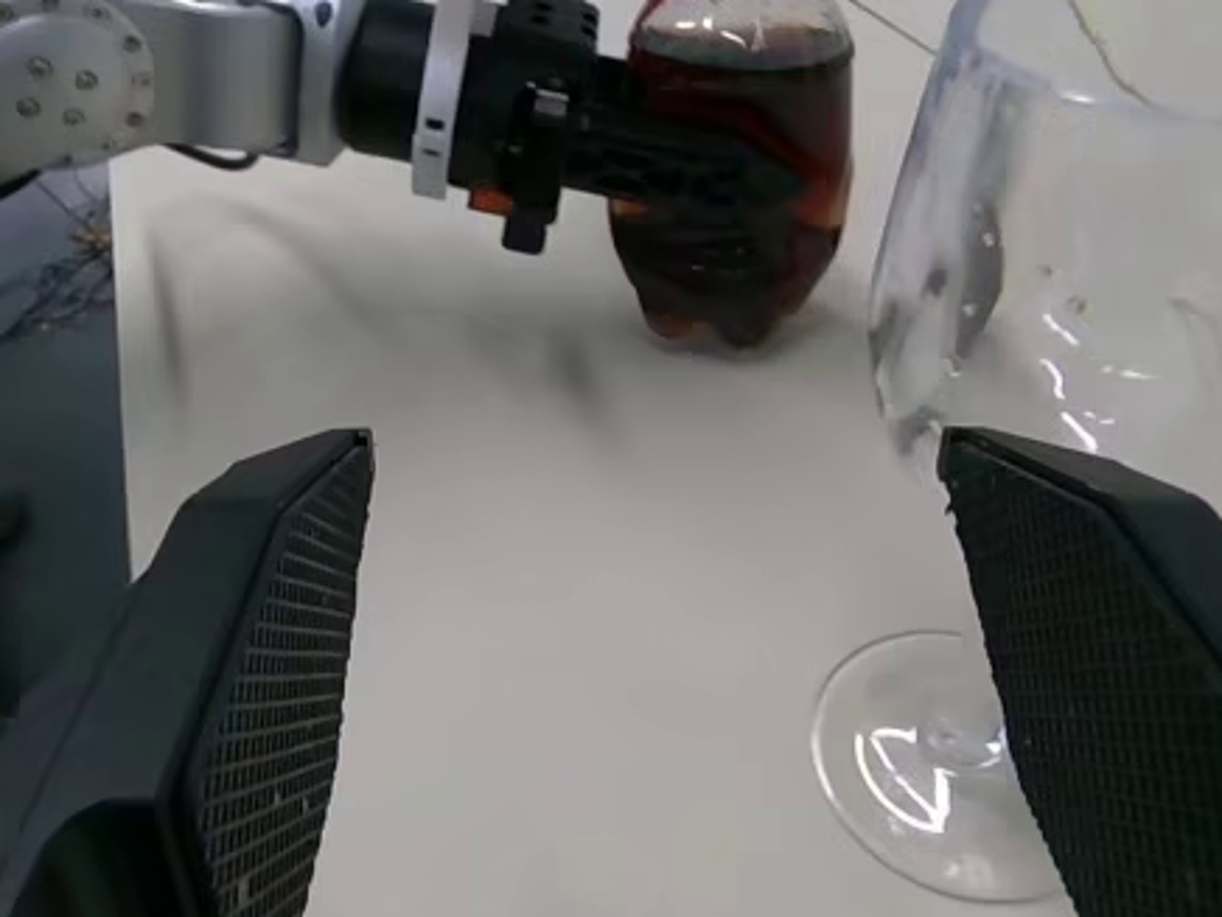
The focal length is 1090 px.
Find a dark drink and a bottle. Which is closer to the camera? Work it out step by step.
Dark drink: at (721, 276), depth ~ 34.1 cm
Bottle: at (741, 43), depth ~ 30.4 cm
Depths: 30.4 < 34.1
Closer: bottle
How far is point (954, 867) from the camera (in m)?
0.231
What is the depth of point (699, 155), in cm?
31.4
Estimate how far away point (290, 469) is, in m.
0.088
